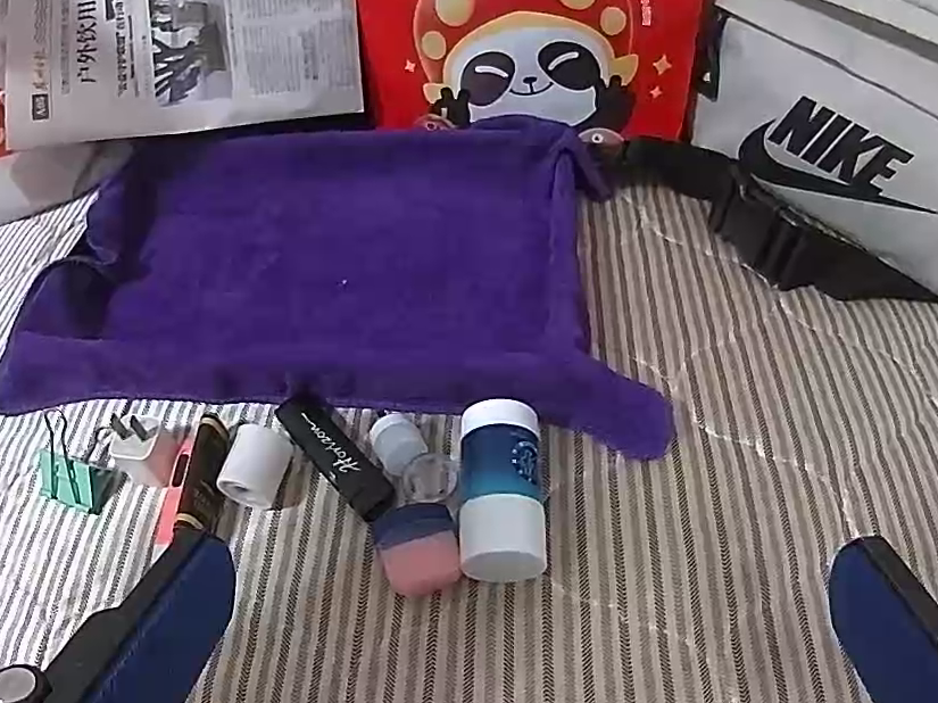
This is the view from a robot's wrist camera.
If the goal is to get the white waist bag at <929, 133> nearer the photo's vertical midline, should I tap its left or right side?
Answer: Right.
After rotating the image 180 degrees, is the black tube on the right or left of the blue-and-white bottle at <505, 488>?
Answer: Right.
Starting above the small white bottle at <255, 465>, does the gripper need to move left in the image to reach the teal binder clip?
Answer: Yes.
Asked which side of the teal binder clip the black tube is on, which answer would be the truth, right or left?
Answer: Right.
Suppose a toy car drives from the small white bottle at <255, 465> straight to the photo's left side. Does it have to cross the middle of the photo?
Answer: No.
